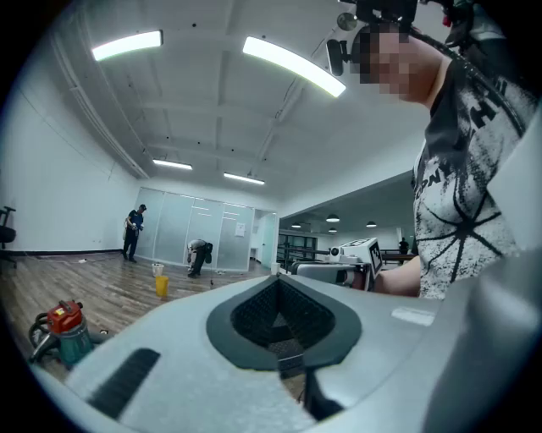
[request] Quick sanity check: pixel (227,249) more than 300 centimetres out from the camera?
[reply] Yes
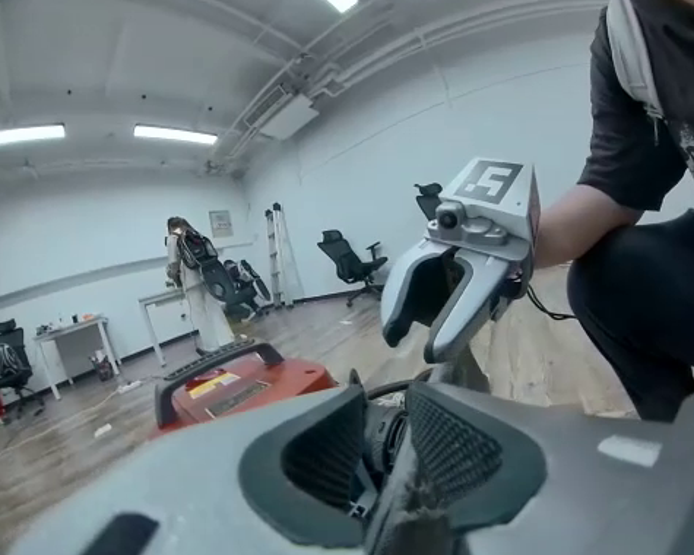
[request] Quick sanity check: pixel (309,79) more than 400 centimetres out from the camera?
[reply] No
